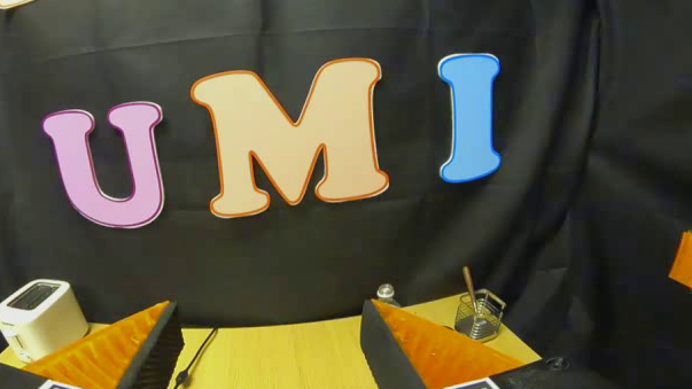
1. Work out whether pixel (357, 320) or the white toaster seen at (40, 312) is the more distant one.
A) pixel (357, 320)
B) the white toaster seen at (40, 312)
A
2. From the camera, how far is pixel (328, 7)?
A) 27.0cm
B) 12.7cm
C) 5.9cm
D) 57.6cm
D
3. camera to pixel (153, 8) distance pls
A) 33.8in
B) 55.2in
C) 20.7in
C
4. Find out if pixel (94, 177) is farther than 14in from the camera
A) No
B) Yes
B
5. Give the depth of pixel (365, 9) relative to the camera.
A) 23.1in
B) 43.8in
A
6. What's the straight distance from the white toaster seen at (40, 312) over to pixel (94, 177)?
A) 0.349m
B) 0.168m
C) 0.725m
A
